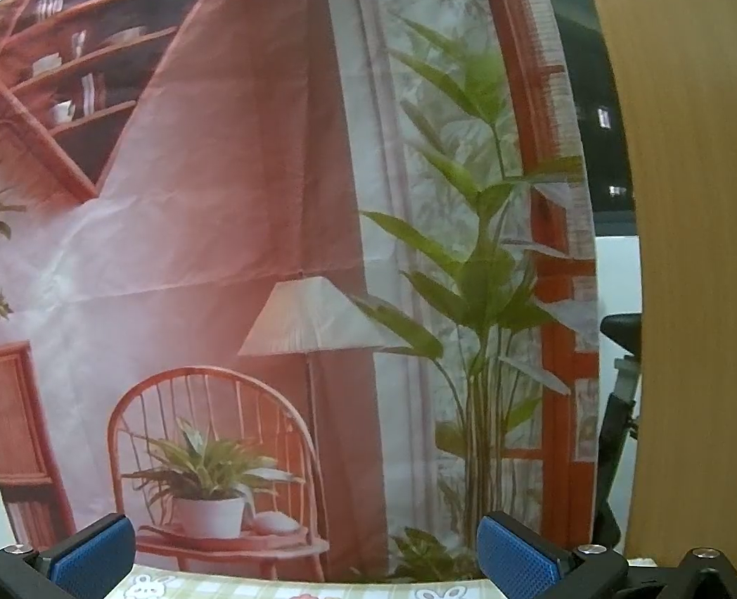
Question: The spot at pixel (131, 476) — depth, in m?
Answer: 0.887

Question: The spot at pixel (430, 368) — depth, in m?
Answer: 0.851

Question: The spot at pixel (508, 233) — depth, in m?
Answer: 0.835

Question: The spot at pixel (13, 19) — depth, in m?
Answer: 0.845

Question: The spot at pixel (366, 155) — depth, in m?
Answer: 0.836

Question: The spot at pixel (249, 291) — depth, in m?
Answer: 0.854

